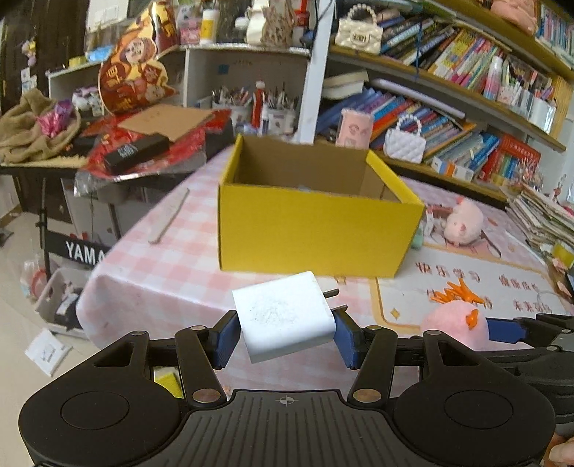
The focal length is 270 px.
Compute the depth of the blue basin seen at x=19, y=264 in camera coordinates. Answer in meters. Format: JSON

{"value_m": null}

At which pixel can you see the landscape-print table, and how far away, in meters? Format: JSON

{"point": null, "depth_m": null}

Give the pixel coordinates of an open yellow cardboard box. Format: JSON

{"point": [313, 230]}

